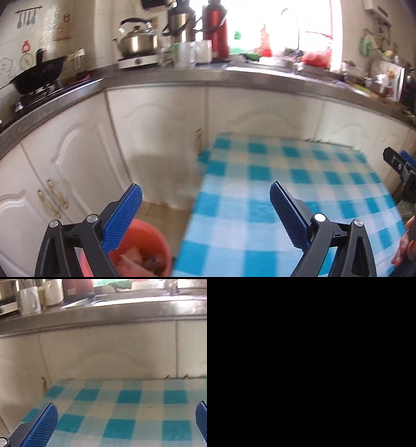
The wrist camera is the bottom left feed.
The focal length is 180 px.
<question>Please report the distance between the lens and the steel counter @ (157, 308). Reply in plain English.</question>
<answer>The steel counter @ (157, 308) appears at a camera distance of 15.6 inches.</answer>
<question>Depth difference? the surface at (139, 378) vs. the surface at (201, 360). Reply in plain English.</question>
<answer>The additional distance from the camera to the surface at (139, 378), beyond the surface at (201, 360), is 2.9 inches.</answer>
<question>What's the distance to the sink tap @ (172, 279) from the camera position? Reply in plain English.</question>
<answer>From the viewpoint of this photo, the sink tap @ (172, 279) is 27.3 inches away.</answer>
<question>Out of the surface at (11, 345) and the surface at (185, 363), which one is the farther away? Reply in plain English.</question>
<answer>Seen from the camera, of the surface at (11, 345) and the surface at (185, 363) the further one is the surface at (11, 345).</answer>
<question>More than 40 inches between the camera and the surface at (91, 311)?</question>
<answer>no</answer>
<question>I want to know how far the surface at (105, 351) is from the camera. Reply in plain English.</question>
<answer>From the lens, the surface at (105, 351) is about 19.9 inches away.</answer>
